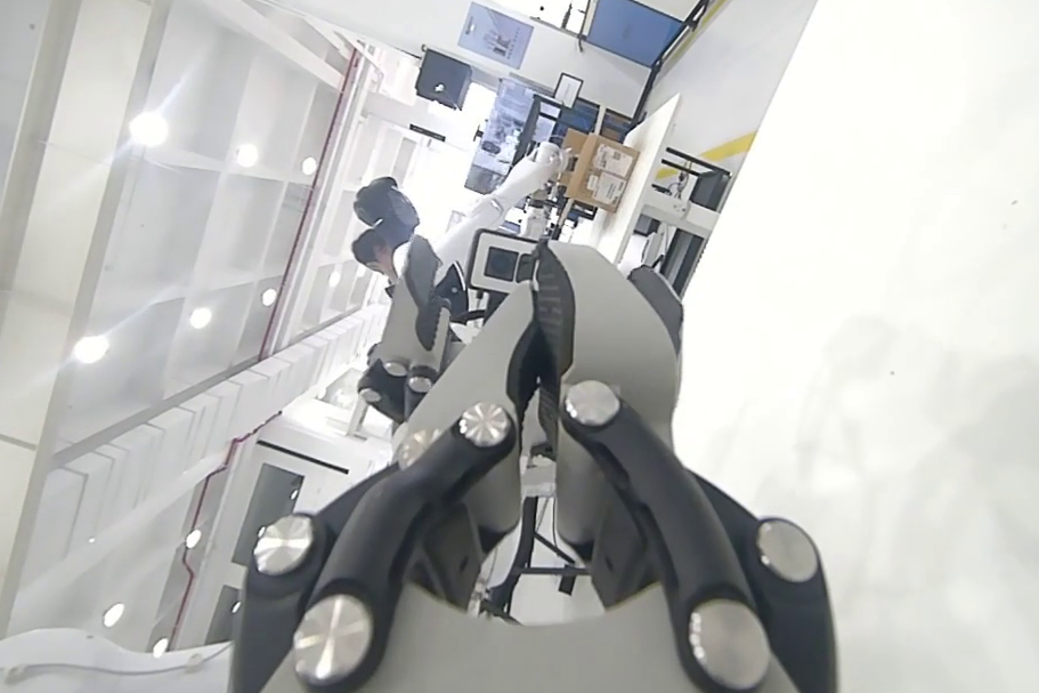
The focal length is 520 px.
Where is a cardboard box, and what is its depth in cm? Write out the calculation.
Location: (599, 171)
Opposite edges: (582, 202), (603, 138)
Apparent size = sqrt((603 - 582)**2 + (202 - 138)**2) = 67 px
Actual size ~ 23.1 cm
Depth = focal length * actual size / apparent size = 520 * 23.1 / 67 = 179.3 cm
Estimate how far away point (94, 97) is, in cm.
252.7
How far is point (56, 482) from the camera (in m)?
3.123
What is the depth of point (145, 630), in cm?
453.7
